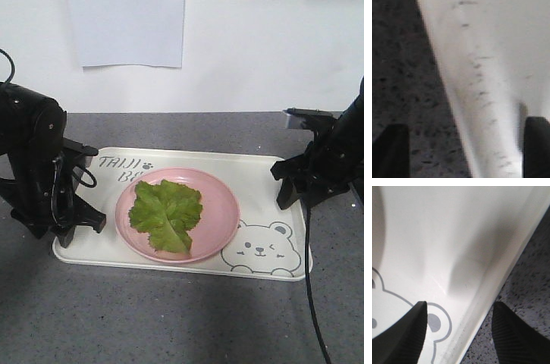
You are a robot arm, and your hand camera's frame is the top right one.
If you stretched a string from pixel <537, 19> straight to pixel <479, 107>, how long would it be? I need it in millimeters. 34
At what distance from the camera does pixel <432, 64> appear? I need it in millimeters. 130
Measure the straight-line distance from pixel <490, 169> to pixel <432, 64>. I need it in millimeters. 41
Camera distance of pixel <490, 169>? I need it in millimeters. 139
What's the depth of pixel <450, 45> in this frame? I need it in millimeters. 125
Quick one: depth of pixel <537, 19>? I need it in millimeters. 119
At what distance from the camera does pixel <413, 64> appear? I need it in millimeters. 131
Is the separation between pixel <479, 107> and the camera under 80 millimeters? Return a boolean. False
